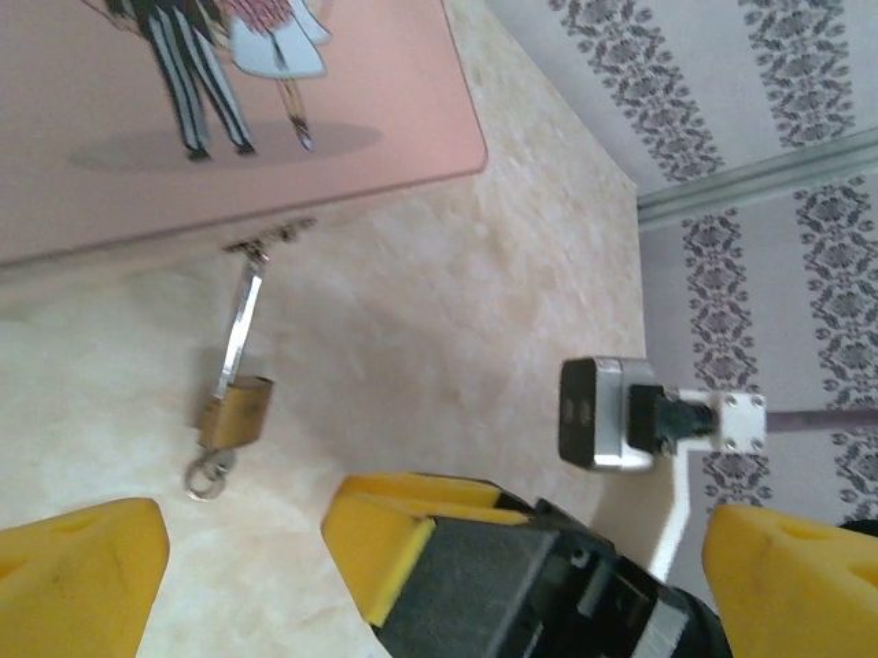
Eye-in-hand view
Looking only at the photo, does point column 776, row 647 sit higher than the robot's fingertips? No.
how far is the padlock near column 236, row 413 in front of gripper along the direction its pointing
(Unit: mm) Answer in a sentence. Only counting the approach direction, the padlock near column 236, row 413 is forward of the fingertip plane by 102 mm.
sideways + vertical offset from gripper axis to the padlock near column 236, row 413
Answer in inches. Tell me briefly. It's 3.0 in left and 1.8 in down.
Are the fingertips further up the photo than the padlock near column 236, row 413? No.
